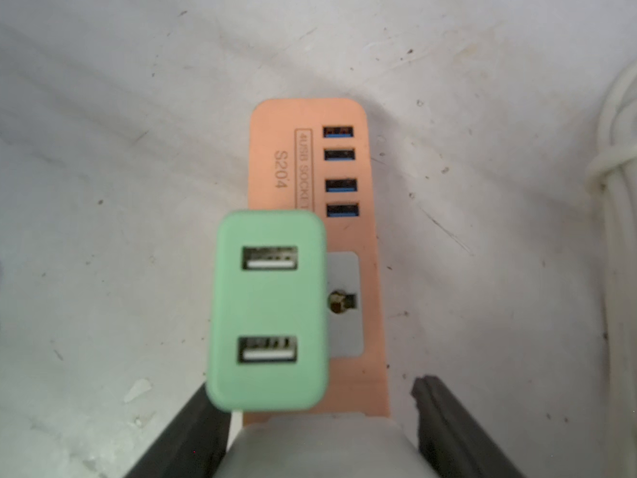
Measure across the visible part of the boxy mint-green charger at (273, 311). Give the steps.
Real size ~ 2.5 cm
Edge pixels: (212, 311), (328, 311)
Apparent size = 328 - 212 = 116 px
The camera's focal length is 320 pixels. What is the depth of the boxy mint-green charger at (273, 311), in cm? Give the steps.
Depth = focal length * real size / apparent size = 320 * 2.5 / 116 = 6.9 cm
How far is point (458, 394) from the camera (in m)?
0.135
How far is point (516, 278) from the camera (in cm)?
14.8
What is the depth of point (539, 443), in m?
0.132
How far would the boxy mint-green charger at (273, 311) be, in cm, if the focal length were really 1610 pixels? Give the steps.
Depth = focal length * real size / apparent size = 1610 * 2.5 / 116 = 34.7 cm
